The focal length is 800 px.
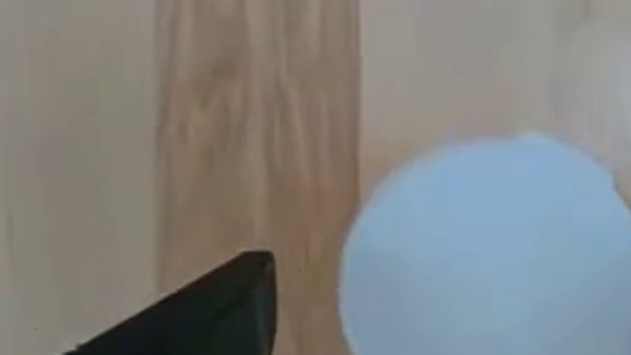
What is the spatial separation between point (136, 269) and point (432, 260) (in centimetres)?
9.5

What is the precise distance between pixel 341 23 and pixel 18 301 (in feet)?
0.32

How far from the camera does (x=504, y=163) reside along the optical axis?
0.11m

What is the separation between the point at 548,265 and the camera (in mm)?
110

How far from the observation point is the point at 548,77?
0.18 m

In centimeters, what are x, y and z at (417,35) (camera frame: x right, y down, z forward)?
(2.3, -3.2, 18.0)

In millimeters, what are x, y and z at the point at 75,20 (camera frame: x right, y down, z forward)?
(-53, -35, 188)

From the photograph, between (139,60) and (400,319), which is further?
(139,60)

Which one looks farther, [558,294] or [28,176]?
[28,176]

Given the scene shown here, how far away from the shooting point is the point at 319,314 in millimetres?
184

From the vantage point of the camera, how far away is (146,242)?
0.617 ft

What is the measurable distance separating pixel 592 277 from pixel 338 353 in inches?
3.39

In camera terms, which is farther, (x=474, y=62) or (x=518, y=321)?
(x=474, y=62)

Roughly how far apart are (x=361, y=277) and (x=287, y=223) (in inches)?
2.79

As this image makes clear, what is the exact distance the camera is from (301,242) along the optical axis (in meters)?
0.18

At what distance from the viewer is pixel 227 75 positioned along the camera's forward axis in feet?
0.60

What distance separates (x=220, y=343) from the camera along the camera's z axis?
8.7cm

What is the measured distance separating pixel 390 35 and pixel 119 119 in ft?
0.21

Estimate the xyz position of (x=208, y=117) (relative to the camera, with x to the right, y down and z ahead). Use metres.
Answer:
(-0.023, -0.014, 0.185)

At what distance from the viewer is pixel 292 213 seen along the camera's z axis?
18.4cm

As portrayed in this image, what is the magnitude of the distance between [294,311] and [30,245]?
0.06m
